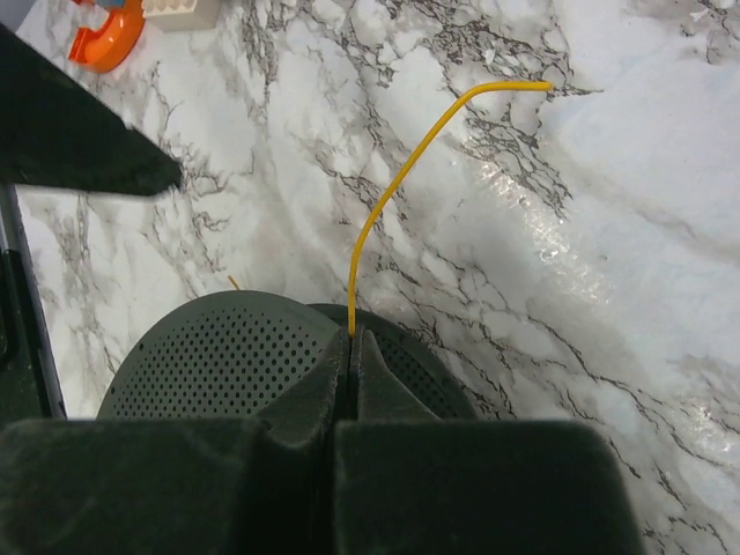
Check whether the distance from the camera to the spot at 627,450 exceeds 300 millimeters.
(A) Yes
(B) No
B

Camera distance of the spot at 285,234?
(A) 275 millimeters
(B) 421 millimeters
(C) 179 millimeters
A

How far away does the spot at 145,326 sit from the point where this was shot?
(A) 576 millimeters
(B) 328 millimeters
B

Please tell me whether the spot at 494,332 or the spot at 701,356 is farther from the camera.
(A) the spot at 701,356
(B) the spot at 494,332
B

Which would the camera see as farther away: the spot at 118,42 or the black perforated spool at 221,353?
(A) the spot at 118,42
(B) the black perforated spool at 221,353
A

How far is the spot at 194,29 from me, looking through this camera?
(A) 169 millimeters
(B) 713 millimeters
(C) 1466 millimeters
(D) 347 millimeters
D

In the actual world, the black perforated spool at 221,353 is how far from the spot at 285,234?
(A) 56 millimeters
(B) 102 millimeters
B

Calculate the distance from the spot at 194,29 to the spot at 145,326.
(A) 230 millimeters
(B) 773 millimeters
(C) 125 millimeters
(D) 421 millimeters
A

